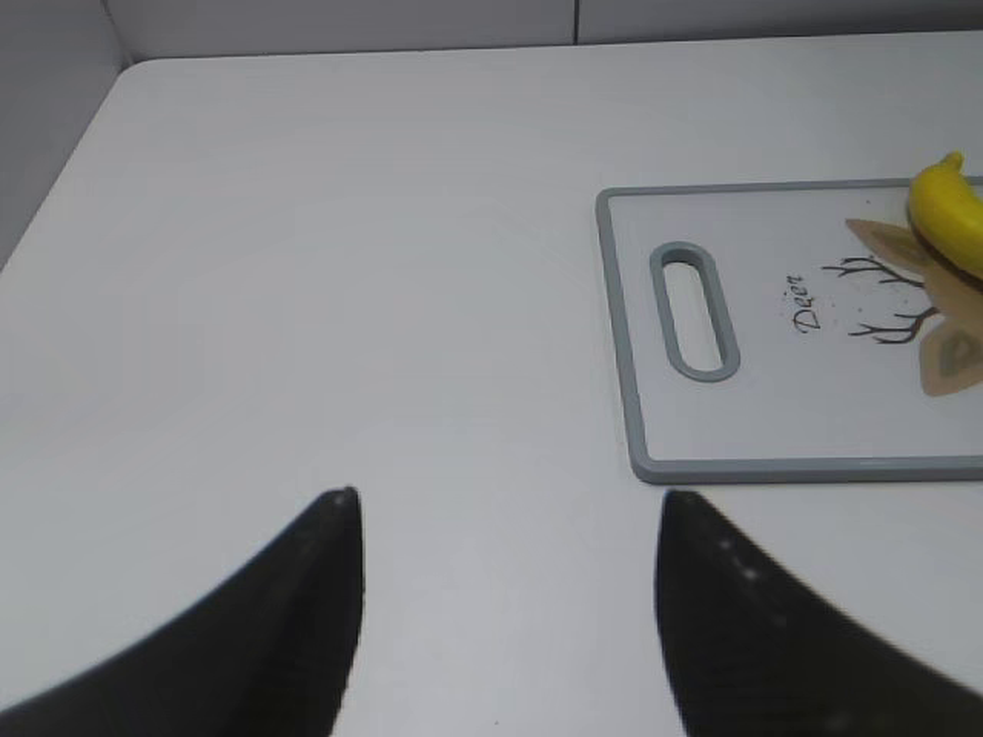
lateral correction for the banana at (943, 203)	right
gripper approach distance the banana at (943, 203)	14.0 in
